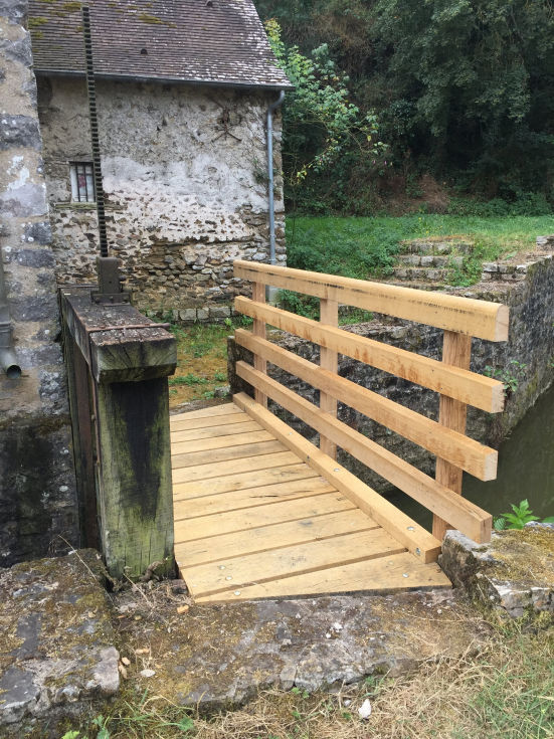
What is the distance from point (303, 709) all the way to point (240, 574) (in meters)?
0.71

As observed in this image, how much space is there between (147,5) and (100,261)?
9495 millimetres

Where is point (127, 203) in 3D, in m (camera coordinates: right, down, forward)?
(-2.26, -2.50, 9.54)

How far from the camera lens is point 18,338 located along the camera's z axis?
2.91 meters

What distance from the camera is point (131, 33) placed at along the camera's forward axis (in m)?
9.70

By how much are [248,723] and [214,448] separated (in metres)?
2.22

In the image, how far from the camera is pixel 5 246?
9.07ft

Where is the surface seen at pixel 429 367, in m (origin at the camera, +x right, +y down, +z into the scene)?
(0.59, -0.01, 2.45)

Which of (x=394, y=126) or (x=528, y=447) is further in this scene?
(x=394, y=126)

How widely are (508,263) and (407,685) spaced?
7.70 m

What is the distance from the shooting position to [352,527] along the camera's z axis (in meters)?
2.84

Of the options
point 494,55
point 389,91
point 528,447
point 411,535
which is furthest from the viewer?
point 389,91

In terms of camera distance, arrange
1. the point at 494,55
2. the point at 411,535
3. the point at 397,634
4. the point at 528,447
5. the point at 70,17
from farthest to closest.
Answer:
the point at 494,55 → the point at 70,17 → the point at 528,447 → the point at 411,535 → the point at 397,634

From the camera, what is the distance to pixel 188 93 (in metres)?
9.53

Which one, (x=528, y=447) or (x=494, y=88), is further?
(x=494, y=88)

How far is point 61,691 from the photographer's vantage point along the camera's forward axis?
1.62m

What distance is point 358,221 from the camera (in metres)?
14.9

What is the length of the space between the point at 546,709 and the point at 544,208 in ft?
63.5

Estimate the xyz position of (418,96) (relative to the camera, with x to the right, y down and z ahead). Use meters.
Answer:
(4.59, -8.86, 20.52)

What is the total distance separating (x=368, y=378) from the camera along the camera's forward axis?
6.61 metres

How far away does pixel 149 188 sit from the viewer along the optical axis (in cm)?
959

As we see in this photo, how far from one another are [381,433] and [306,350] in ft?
4.27

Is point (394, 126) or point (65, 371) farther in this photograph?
point (394, 126)
